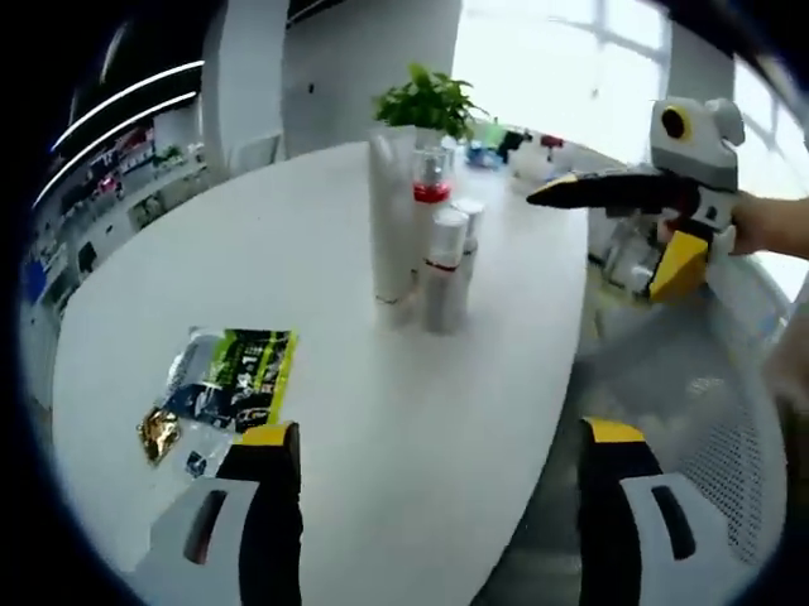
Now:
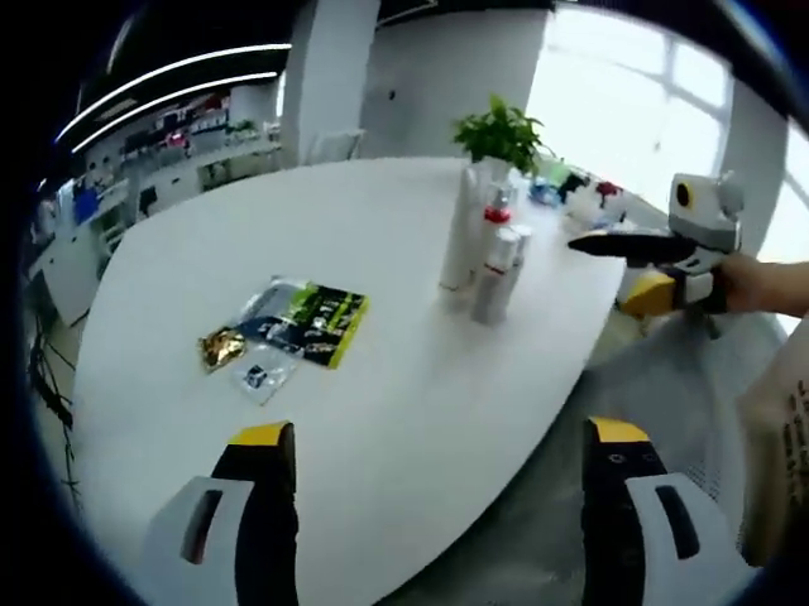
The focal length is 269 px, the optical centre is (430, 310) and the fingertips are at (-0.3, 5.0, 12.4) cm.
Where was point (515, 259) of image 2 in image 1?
[465, 245]
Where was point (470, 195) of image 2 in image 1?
[388, 171]
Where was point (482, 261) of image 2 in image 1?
[423, 258]
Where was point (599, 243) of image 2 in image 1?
[567, 192]
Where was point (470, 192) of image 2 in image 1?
[388, 168]
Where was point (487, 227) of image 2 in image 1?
[420, 212]
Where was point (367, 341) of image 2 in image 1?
[300, 389]
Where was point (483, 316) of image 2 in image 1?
[438, 323]
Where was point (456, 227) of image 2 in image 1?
[376, 216]
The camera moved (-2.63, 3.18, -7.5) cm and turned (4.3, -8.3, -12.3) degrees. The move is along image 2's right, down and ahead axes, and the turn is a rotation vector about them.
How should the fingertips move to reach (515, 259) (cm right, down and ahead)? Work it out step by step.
In image 1: (465, 245)
Lens distortion: too large to triangulate
Estimated depth ≈ 31.1 cm
Right of the camera ≈ 10.2 cm
Down from the camera ≈ -6.2 cm
From the fingertips = (right, down, depth) - fingertips = (10.2, -6.2, 31.1) - (-0.3, 5.0, 12.4) = (10.5, -11.2, 18.7) cm
Between the fingers? no
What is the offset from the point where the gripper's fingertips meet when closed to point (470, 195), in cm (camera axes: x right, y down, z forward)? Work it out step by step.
In image 1: (388, 171)
Lens distortion: too large to triangulate
Estimated depth ≈ 25.5 cm
Right of the camera ≈ 4.1 cm
Down from the camera ≈ -11.9 cm
From the fingertips = (right, down, depth) - fingertips = (4.1, -11.9, 25.5) - (-0.3, 5.0, 12.4) = (4.4, -16.9, 13.1) cm
Between the fingers? no
